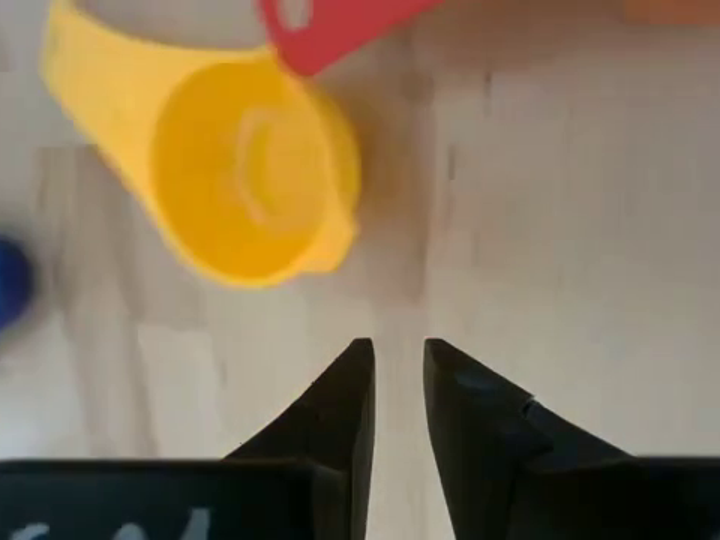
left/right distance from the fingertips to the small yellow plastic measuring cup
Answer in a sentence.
In the left-right direction, the small yellow plastic measuring cup is displaced from the claw by 2.1 inches to the left.

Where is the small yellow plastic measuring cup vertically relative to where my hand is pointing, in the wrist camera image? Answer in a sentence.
To bring the jaws onto the small yellow plastic measuring cup vertically in the wrist view, the gripper should travel 1.5 inches up.

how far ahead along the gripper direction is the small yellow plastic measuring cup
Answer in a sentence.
The axial distance from the jaws to the small yellow plastic measuring cup is 2.7 inches.

